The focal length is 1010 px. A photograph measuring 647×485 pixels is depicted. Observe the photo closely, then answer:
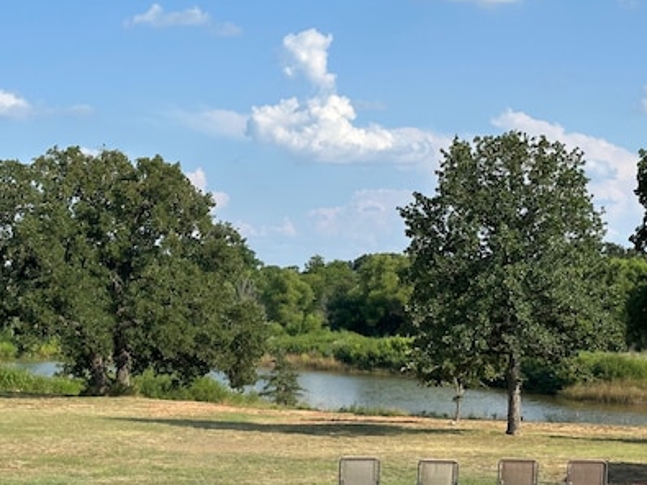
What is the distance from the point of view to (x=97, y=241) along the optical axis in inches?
1495

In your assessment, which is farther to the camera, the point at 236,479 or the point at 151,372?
the point at 151,372

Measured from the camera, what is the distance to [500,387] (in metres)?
61.2

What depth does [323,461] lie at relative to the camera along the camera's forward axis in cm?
1944

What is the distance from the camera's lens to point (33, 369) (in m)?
64.3

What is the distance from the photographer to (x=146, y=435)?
24.3 metres

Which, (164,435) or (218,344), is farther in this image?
(218,344)

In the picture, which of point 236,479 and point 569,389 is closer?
point 236,479

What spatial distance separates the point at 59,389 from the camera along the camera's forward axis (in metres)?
42.0

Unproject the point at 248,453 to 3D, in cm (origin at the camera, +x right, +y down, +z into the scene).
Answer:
(-157, 438, 2091)

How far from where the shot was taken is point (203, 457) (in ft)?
65.1

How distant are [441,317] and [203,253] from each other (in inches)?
632

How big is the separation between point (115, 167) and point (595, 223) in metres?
19.5

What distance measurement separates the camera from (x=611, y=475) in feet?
58.4

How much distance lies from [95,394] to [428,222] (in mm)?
17696

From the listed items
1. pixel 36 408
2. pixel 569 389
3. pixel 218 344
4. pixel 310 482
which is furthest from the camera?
pixel 569 389

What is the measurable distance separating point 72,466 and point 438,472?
8.61 meters

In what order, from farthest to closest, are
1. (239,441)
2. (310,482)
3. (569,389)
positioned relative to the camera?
(569,389) → (239,441) → (310,482)

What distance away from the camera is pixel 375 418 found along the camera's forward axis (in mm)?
33074

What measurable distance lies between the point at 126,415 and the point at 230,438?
6.79m

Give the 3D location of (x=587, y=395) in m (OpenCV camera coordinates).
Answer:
(13.31, 7.75, 51.92)

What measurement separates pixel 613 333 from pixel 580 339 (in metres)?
0.90

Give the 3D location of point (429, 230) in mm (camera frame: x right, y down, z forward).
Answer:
(2831, -329, 27073)
